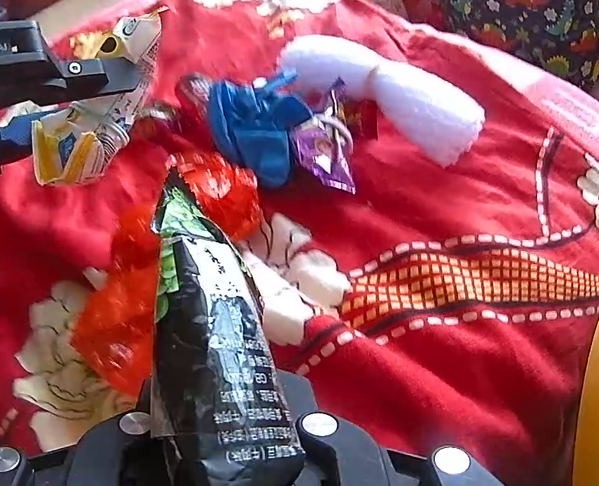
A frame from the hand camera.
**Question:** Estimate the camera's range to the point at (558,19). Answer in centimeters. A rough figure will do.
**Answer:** 84

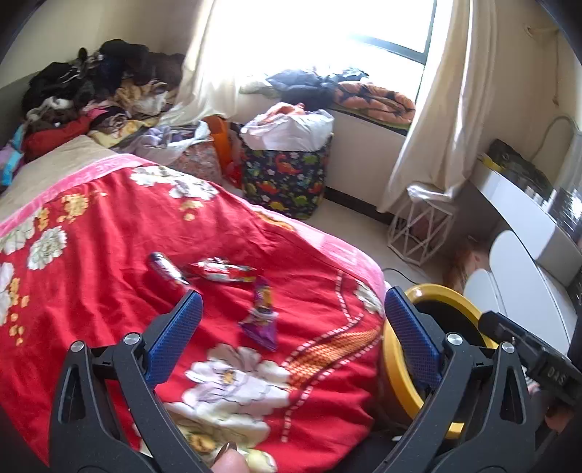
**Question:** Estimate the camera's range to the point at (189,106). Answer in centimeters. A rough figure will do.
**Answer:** 131

